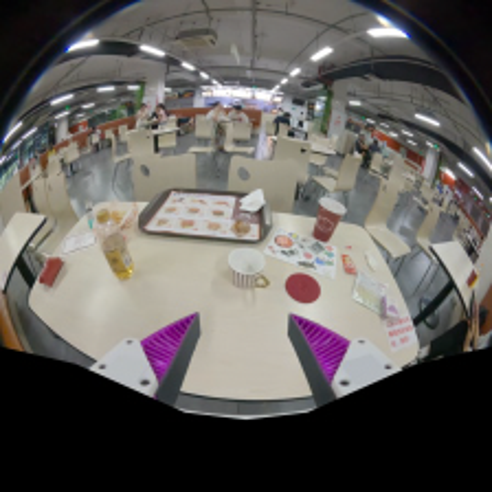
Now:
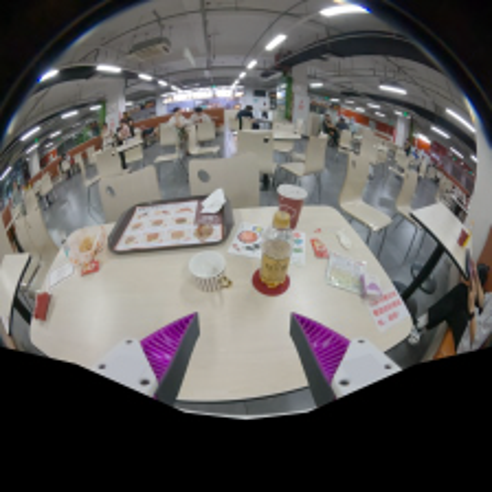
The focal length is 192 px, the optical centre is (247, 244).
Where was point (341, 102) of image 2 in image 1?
[376, 124]
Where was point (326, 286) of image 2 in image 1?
[351, 301]
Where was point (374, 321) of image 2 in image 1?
[388, 342]
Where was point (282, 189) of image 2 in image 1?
[323, 202]
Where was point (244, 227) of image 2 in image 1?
[281, 231]
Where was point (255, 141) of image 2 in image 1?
[293, 149]
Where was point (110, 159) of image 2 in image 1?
[144, 140]
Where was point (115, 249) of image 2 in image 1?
[145, 228]
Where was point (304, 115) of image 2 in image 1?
[339, 131]
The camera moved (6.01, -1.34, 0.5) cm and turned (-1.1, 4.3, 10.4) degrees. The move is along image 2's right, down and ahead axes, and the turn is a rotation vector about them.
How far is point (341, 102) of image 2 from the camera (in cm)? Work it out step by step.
Match in image 1: (376, 124)
Lens distortion: too large to triangulate
Estimated depth ≈ 507.3 cm
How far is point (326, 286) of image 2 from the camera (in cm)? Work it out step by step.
Match in image 1: (351, 301)
Lens distortion: too large to triangulate
Estimated depth ≈ 43.7 cm
